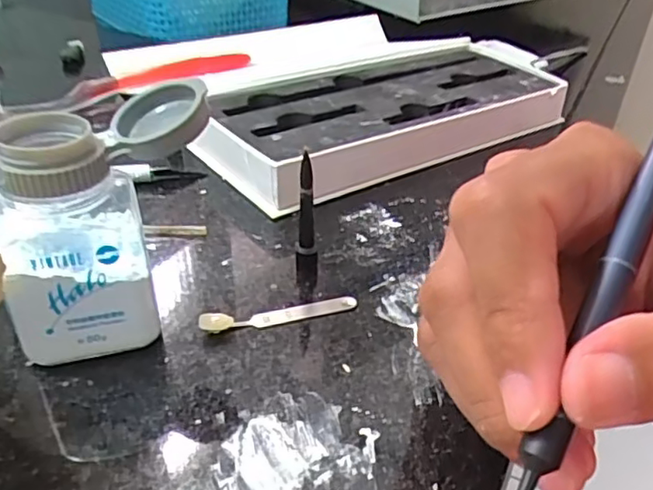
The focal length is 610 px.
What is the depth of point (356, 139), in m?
0.331
